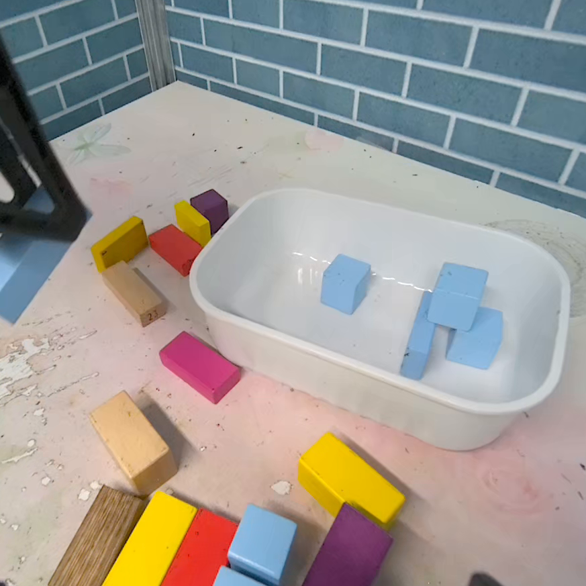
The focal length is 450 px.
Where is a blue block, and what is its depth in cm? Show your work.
Location: (267, 533)
Opposite edges: (235, 534), (288, 556)
Size in pixels = sqrt((288 - 235)^2 + (556 - 534)^2) = 57 px
Physical size ≈ 3.0 cm
Distance = focal length * physical size / size in pixels = 450 * 3.0 / 57 = 23.7 cm
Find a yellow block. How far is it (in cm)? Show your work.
Location: (133, 581)
Opposite edges: (126, 542), (171, 563)
Size in pixels = sqrt((171 - 126)^2 + (563 - 542)^2) = 50 px
Physical size ≈ 2.9 cm
Distance = focal length * physical size / size in pixels = 450 * 2.9 / 50 = 26.1 cm
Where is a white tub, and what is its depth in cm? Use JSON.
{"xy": [334, 354], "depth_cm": 28.1}
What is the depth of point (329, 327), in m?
0.382
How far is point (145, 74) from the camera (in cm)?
77.1
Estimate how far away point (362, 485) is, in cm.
26.3
